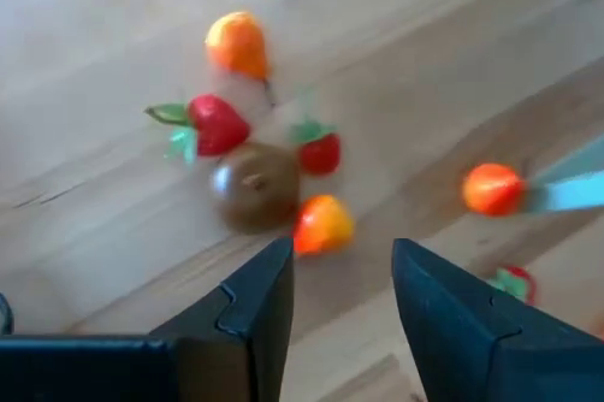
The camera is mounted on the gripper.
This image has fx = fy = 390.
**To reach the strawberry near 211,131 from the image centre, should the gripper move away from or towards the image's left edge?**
Towards

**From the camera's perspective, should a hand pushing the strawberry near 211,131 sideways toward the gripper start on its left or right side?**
Left

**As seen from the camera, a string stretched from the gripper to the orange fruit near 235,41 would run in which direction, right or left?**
Left

